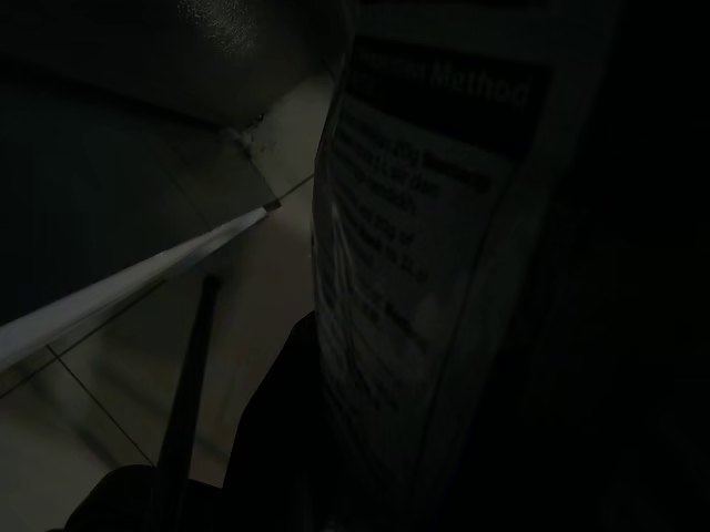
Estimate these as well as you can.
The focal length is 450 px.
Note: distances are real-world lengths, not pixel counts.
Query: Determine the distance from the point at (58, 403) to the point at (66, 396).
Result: 2.4cm.
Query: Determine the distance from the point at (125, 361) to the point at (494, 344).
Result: 89.6cm.
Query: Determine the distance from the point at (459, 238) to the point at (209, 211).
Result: 38.6cm.
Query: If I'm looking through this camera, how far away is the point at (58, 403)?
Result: 84.5cm.
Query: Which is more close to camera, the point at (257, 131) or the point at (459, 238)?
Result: The point at (459, 238).
